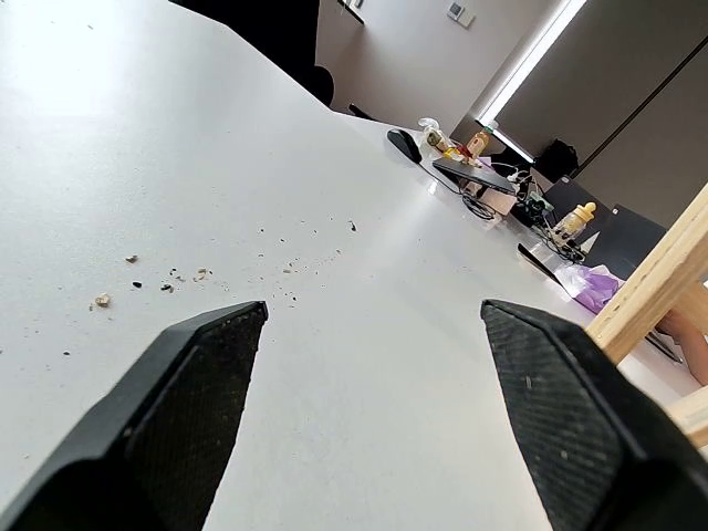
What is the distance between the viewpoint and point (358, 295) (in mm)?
225

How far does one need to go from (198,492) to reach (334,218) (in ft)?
0.81

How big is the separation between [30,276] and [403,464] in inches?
6.24

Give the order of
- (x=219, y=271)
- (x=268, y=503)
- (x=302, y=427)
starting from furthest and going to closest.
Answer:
1. (x=219, y=271)
2. (x=302, y=427)
3. (x=268, y=503)

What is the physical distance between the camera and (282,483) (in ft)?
0.37

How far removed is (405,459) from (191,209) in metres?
0.17

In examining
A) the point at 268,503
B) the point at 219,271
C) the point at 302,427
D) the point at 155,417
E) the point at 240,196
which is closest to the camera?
the point at 155,417

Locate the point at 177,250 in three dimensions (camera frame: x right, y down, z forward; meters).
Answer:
(-0.091, -0.018, 0.163)

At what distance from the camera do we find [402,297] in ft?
0.85

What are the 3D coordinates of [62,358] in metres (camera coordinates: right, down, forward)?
(-0.094, 0.022, 0.103)

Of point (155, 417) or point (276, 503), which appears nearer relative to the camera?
point (155, 417)

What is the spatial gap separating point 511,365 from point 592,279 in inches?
29.29

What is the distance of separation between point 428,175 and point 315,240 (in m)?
0.58

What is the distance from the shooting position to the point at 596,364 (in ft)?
0.20

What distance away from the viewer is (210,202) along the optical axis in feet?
0.67

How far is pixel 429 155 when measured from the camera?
1.03 meters

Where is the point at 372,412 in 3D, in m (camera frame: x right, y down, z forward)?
(0.003, 0.059, 0.159)

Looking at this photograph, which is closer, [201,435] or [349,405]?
[201,435]

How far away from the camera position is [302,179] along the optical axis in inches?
12.22

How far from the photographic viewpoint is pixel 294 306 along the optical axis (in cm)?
18.0

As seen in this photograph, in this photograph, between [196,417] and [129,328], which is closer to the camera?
[196,417]

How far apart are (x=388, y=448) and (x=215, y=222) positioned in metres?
0.15

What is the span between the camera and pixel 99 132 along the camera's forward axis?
19.1 centimetres
